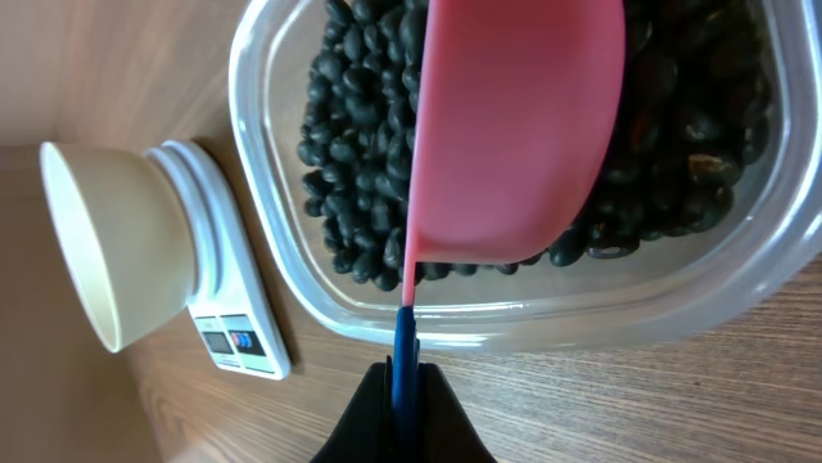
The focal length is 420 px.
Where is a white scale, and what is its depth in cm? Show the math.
Position in the image: (229, 309)
Opposite edges: (172, 141), (252, 374)
Span in pixels = √((252 − 172)² + (374 − 141)²) = 246 px
Actual span ≈ 21.3 cm
Distance from the camera = focal length × actual span / span in pixels = 420 × 21.3 / 246 = 36.4 cm
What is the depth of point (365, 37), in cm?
12.3
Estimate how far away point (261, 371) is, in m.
0.356
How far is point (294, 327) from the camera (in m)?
0.329
